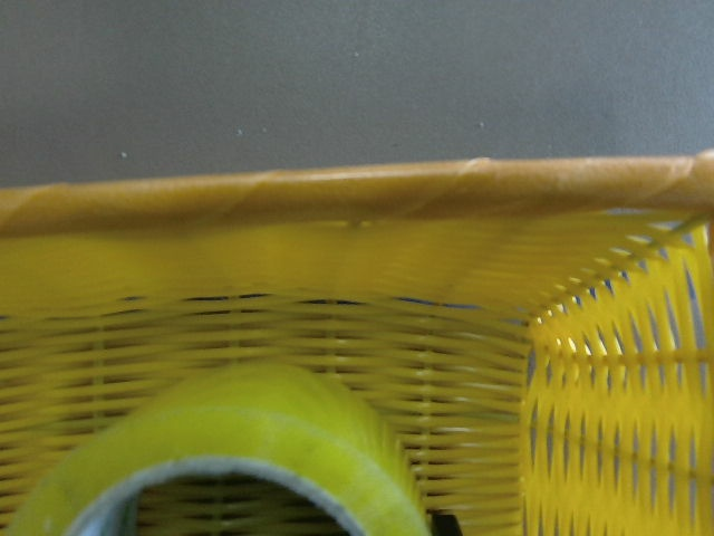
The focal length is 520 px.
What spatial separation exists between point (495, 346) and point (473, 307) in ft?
0.05

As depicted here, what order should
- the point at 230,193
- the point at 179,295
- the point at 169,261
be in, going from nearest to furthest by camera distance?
the point at 230,193 < the point at 169,261 < the point at 179,295

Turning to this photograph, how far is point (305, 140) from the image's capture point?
0.17 meters

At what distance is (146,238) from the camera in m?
0.11

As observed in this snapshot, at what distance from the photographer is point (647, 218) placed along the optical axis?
0.12 m

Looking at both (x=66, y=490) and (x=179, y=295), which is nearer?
(x=66, y=490)

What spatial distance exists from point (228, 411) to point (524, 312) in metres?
0.10

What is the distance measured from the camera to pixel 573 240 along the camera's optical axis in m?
0.12

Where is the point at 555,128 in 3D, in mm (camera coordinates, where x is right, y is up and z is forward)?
(67, 47, 175)

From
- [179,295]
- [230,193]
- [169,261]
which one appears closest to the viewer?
[230,193]

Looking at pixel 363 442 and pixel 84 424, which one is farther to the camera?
pixel 84 424

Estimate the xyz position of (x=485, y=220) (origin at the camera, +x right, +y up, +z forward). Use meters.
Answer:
(0.028, 0.010, 0.114)

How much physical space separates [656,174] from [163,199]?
10.2cm

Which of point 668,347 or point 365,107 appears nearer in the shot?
point 668,347

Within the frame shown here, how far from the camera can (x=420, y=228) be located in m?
0.12

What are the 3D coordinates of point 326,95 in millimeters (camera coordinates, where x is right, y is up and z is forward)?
(-11, 57, 172)

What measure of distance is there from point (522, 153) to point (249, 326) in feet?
0.35

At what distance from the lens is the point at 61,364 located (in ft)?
0.53

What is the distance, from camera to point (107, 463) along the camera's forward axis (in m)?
0.11

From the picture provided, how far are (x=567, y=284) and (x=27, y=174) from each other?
174 mm

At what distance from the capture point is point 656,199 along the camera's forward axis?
0.11 meters

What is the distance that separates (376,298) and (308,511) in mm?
71

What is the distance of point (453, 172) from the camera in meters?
0.10
